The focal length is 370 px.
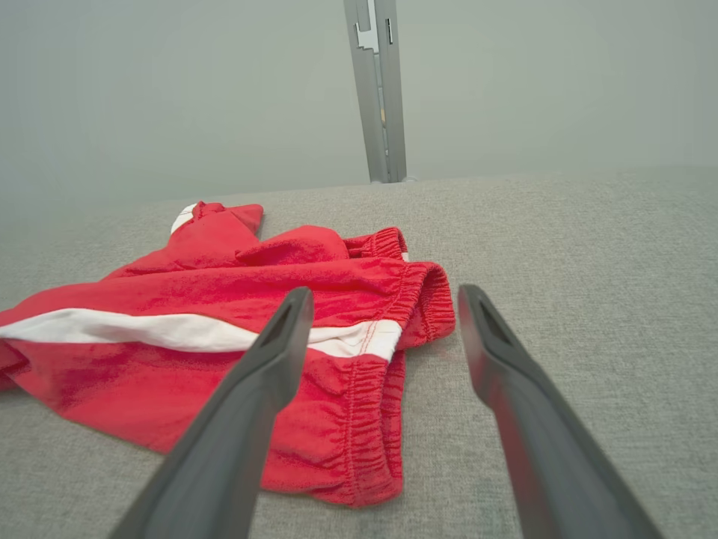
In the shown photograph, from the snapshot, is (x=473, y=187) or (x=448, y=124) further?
(x=448, y=124)

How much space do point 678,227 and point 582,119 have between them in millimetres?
421

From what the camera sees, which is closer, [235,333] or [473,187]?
[235,333]

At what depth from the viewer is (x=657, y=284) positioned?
0.229 m

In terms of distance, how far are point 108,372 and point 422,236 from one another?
233mm

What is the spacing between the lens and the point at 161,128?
710 mm

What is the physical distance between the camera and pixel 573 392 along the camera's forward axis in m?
0.180

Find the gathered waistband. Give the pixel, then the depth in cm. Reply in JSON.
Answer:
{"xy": [362, 427], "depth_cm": 15.4}

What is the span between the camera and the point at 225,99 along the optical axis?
0.662m

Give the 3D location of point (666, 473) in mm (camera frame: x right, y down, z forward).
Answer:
(131, 87, 148)

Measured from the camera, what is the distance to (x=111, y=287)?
0.788 feet

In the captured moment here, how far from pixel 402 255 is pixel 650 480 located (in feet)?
0.528

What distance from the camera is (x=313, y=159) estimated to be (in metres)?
0.711

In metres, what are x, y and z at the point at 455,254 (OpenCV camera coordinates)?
(0.074, -0.011, 0.278)

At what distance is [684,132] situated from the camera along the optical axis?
1.949ft

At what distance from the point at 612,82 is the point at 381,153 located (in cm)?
39.5

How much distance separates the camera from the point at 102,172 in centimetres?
78.5

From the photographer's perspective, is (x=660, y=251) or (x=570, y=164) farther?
(x=570, y=164)
